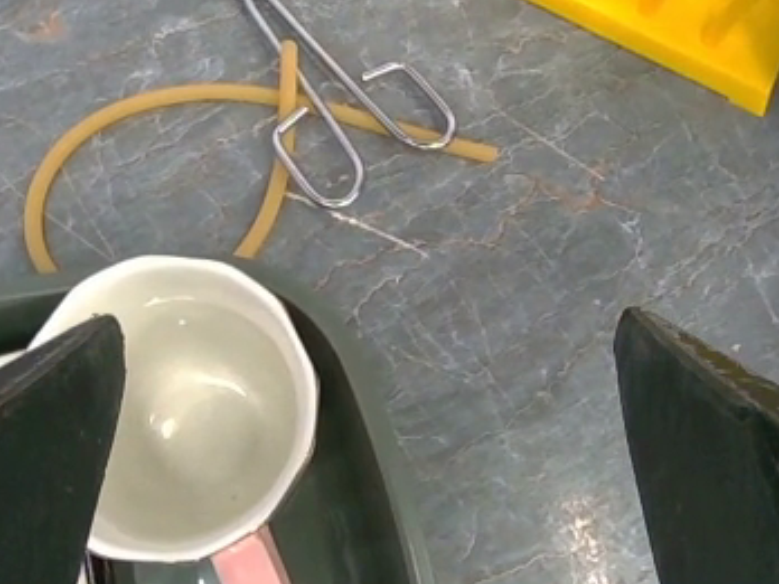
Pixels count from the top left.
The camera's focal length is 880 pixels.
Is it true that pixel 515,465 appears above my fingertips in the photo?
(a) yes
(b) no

b

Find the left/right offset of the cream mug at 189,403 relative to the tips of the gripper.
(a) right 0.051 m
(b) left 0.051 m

b

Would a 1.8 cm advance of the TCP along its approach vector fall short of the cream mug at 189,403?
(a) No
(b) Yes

b

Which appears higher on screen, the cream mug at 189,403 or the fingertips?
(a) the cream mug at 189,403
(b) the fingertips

b

